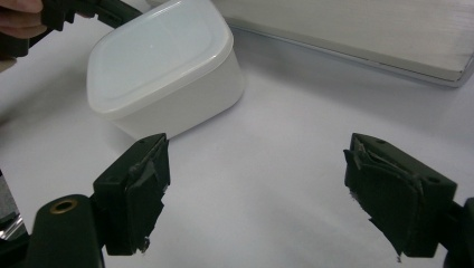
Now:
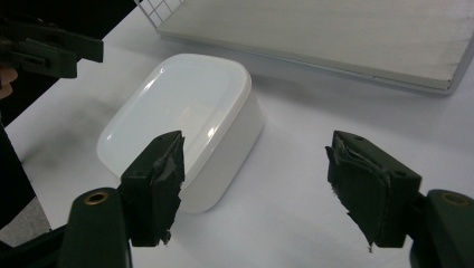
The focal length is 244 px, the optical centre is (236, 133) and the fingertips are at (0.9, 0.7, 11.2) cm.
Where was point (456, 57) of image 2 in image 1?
[469, 48]
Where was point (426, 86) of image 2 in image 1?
[435, 77]
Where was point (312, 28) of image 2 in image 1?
[315, 8]
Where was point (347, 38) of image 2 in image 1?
[353, 21]
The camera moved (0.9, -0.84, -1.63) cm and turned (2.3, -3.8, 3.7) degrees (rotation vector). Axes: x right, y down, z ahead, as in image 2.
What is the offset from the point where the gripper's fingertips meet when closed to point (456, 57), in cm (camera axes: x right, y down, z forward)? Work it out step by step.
Same point in image 1: (469, 48)
Lens distortion: small
Without the rotation = (469, 48) rotated by (-2.3, 3.8, -3.7) degrees = (492, 37)
Disparity in x = 492 − 456 = 36 px
Pixels from centre = 492 − 236 = 256 px
Depth = (focal length × move right − pixels from centre × move ahead) ÷ disparity = (244 × 0.9 − 256 × (-1.63)) ÷ 36 = (219.6 − (-417.28)) ÷ 36 = 636.88 ÷ 36 = 17.7 cm
Right of the camera ≈ 16.1 cm
Down from the camera ≈ -5.6 cm
From the fingertips = (right, down, depth) − fingertips = (16.1, -5.6, 17.7) − (0.9, 0.7, 11.2) = (15.2, -6.3, 6.5) cm
Between the fingers? no
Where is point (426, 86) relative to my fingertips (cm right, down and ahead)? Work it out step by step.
Same point in image 1: (435, 77)
Lens distortion: small
Without the rotation = (435, 77) rotated by (-2.3, 3.8, -3.7) degrees = (457, 70)
Disparity in x = 457 − 426 = 31 px
Pixels from centre = 457 − 236 = 221 px
Depth = (focal length × move right − pixels from centre × move ahead) ÷ disparity = (244 × 0.9 − 221 × (-1.63)) ÷ 31 = (219.6 − (-360.23)) ÷ 31 = 579.83 ÷ 31 = 18.7 cm
Right of the camera ≈ 14.7 cm
Down from the camera ≈ -3.7 cm
From the fingertips = (right, down, depth) − fingertips = (14.7, -3.7, 18.7) − (0.9, 0.7, 11.2) = (13.8, -4.4, 7.5) cm
Between the fingers? no
